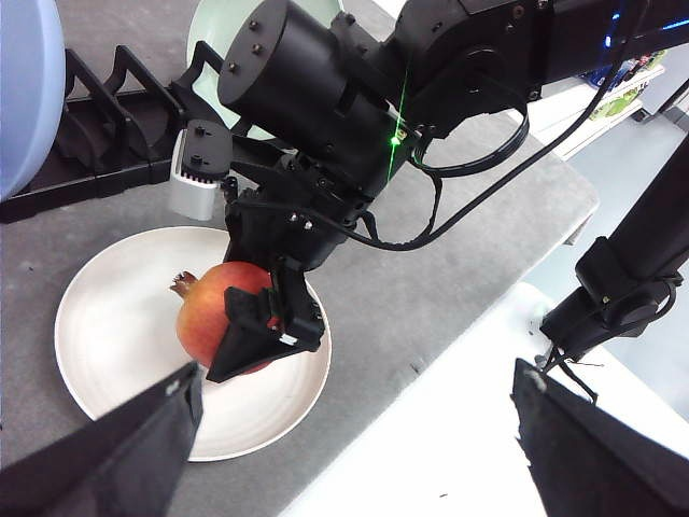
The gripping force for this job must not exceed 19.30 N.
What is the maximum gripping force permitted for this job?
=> 19.30 N
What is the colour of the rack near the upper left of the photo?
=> Black
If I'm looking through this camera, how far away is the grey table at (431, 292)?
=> Its depth is about 54.4 cm.
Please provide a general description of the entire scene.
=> A black robotic arm reaches over a grey tabletop and holds a pomegranate at a pale round plate. A black rack with a blue dish and a light green dish stands nearby. Part of another black robotic arm is visible on the right, above a white surface.
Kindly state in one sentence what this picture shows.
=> The picture shows a black robotic gripper holding a pomegranate over a pale plate on a grey table, beside a dish rack.
